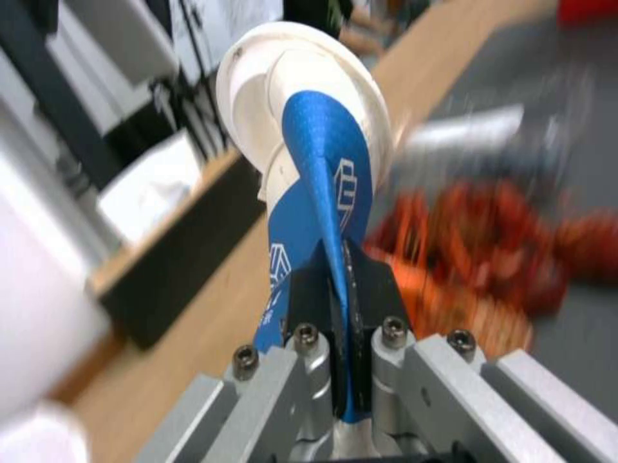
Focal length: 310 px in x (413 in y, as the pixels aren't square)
**Point [109, 209] or point [355, 297], which one's closer?**
point [355, 297]

**Depth of point [582, 238] from the viewer (cm)?**
19.0

**Along the viewing direction, how far away is point [80, 275] (cm)?**
39.2

**Do you think point [382, 249] or point [112, 306] is closer to the camera?**
point [382, 249]

**Estimate the distance from the camera to point [243, 236]. Use cm.**
44.4

